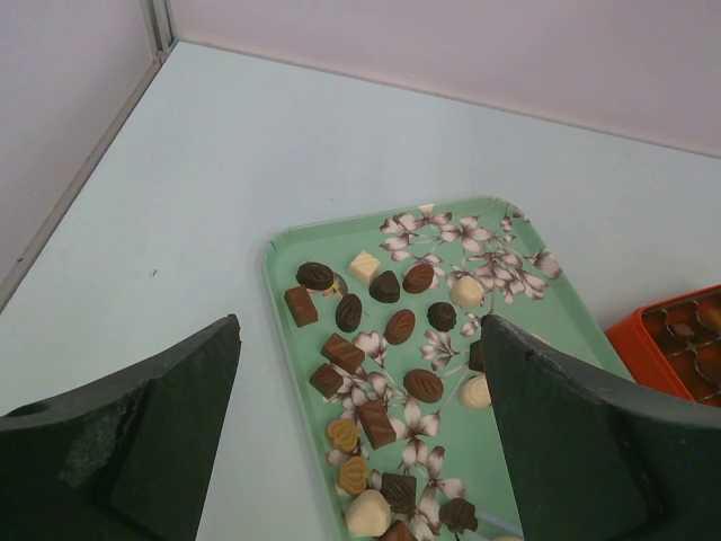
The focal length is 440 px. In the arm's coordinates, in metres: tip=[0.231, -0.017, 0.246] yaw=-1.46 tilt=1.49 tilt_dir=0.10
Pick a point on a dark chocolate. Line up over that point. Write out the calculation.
Dark chocolate: pixel (384, 290)
Spot straight below the gripper: (316, 463)
Offset right in the picture: about 0.056 m
Offset up in the picture: about 0.157 m
Picture right, in the arm's axes = (cos(yaw), sin(yaw)) = (cos(-1.46), sin(-1.46)) = (0.111, -0.994)
Picture up, in the arm's axes = (-sin(yaw), cos(yaw)) = (0.994, 0.111)
Move = offset right * picture right + offset up * picture up = 0.056 * (0.111, -0.994) + 0.157 * (0.994, 0.111) = (0.162, -0.038) m
New position = tip + move = (0.231, -0.017) + (0.162, -0.038) = (0.393, -0.055) m
Length of the move = sqrt(0.162^2 + (-0.038)^2) = 0.166 m
Lined up before the move (within 0.02 m)? 0.166 >= 0.02, so no
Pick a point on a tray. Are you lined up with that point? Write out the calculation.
Tray: pixel (481, 237)
Spot straight below the gripper: (316, 463)
Offset right in the picture: about 0.172 m
Offset up in the picture: about 0.246 m
Picture right, in the arm's axes = (cos(yaw), sin(yaw)) = (cos(-1.46), sin(-1.46)) = (0.111, -0.994)
Picture up, in the arm's axes = (-sin(yaw), cos(yaw)) = (0.994, 0.111)
Move = offset right * picture right + offset up * picture up = 0.172 * (0.111, -0.994) + 0.246 * (0.994, 0.111) = (0.264, -0.144) m
New position = tip + move = (0.231, -0.017) + (0.264, -0.144) = (0.495, -0.161) m
Length of the move = sqrt(0.264^2 + (-0.144)^2) = 0.301 m
Lined up (within 0.02 m)? 0.301 >= 0.02, so no
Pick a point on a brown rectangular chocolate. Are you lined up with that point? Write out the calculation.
Brown rectangular chocolate: pixel (372, 414)
Spot straight below the gripper: (316, 463)
Offset right in the picture: about 0.043 m
Offset up in the picture: about 0.039 m
Picture right, in the arm's axes = (cos(yaw), sin(yaw)) = (cos(-1.46), sin(-1.46)) = (0.111, -0.994)
Picture up, in the arm's axes = (-sin(yaw), cos(yaw)) = (0.994, 0.111)
Move = offset right * picture right + offset up * picture up = 0.043 * (0.111, -0.994) + 0.039 * (0.994, 0.111) = (0.044, -0.038) m
New position = tip + move = (0.231, -0.017) + (0.044, -0.038) = (0.275, -0.055) m
Length of the move = sqrt(0.044^2 + (-0.038)^2) = 0.058 m
Lined up (within 0.02 m)? 0.058 >= 0.02, so no
